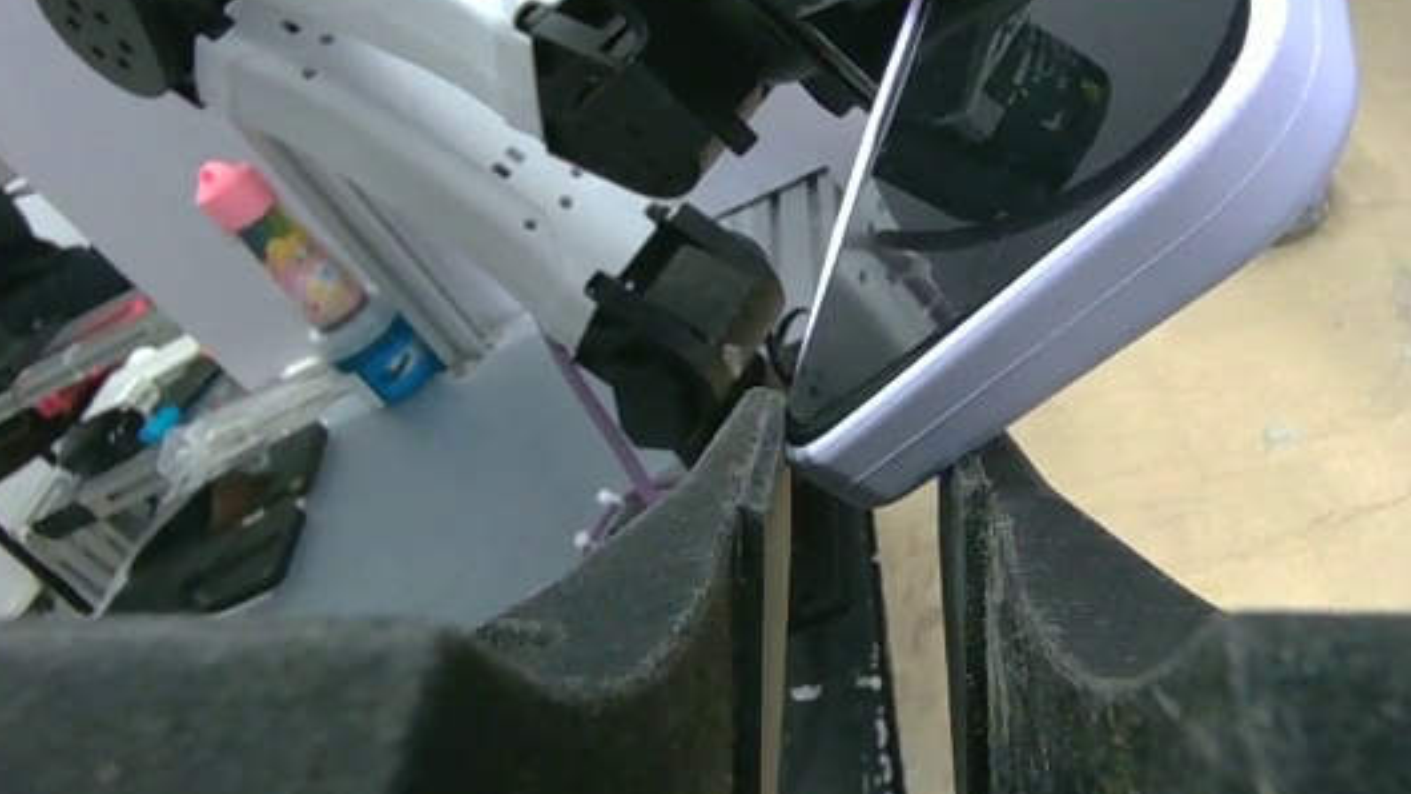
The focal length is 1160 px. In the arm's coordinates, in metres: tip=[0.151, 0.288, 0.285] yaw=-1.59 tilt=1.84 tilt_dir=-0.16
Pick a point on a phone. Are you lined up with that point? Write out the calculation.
Phone: pixel (973, 307)
Where the gripper would land if lowered vertically: below the picture
Offset right in the picture ≈ 0.024 m
Offset up in the picture ≈ -0.025 m, after correcting for the viewing angle (in raw pixels, the point is above the landing spot)
Picture right, in the arm's axes = (cos(yaw), sin(yaw)) = (cos(-1.59), sin(-1.59)) = (-0.019, -1.000)
Picture up, in the arm's axes = (-sin(yaw), cos(yaw)) = (1.000, -0.019)
Move = offset right × picture right + offset up × picture up = 0.024 × (-0.019, -1.000) + (-0.025) × (1.000, -0.019) = (-0.025, -0.024) m
New position = tip + move = (0.151, 0.288) + (-0.025, -0.024) = (0.126, 0.264) m
Length of the move = √((-0.025)² + (-0.024)²) = 0.035 m
Lined up (within 0.02 m)? 0.035 ≥ 0.02, so no
